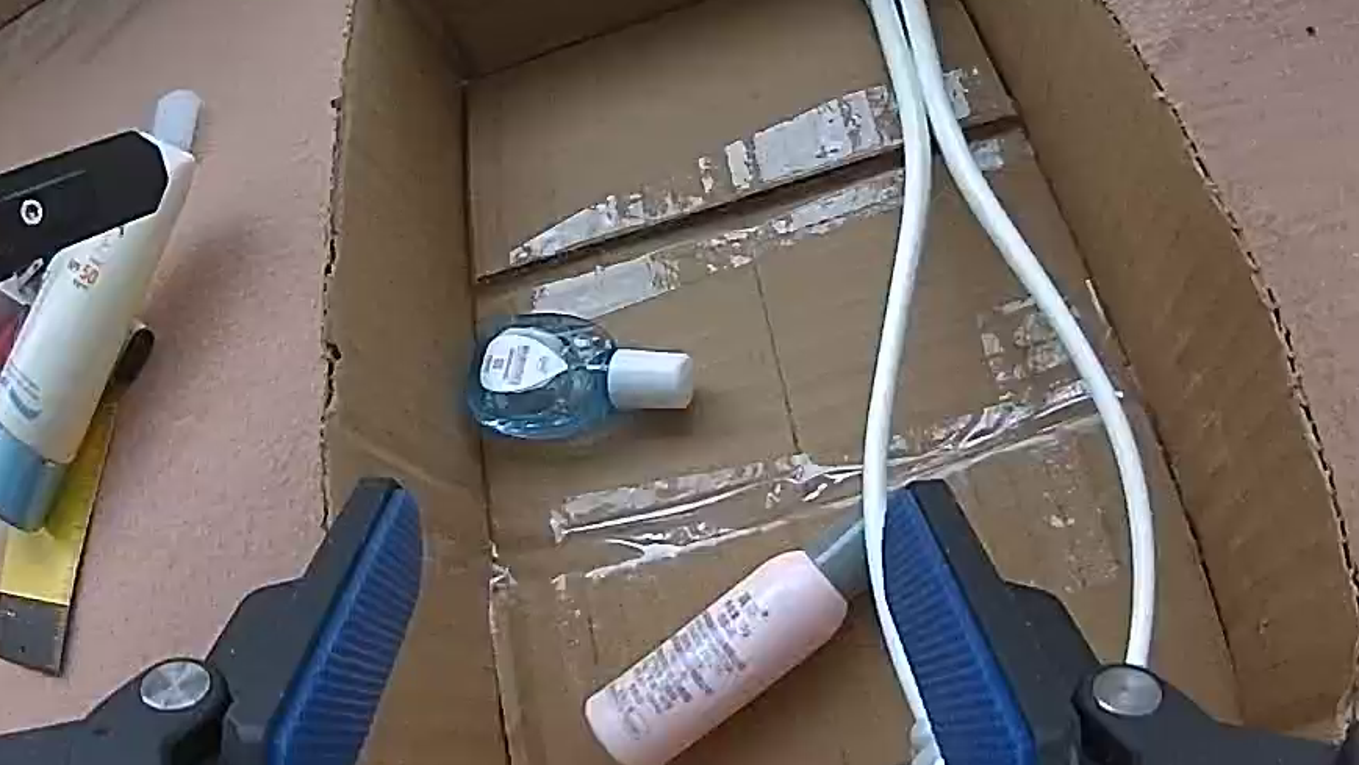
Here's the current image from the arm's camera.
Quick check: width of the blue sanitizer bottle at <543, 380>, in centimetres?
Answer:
2.8cm
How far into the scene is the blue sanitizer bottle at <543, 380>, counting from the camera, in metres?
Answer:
0.223m
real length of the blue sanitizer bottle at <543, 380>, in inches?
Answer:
2.1in
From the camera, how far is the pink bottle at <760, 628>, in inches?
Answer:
6.9in
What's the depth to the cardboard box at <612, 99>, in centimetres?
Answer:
28.2cm
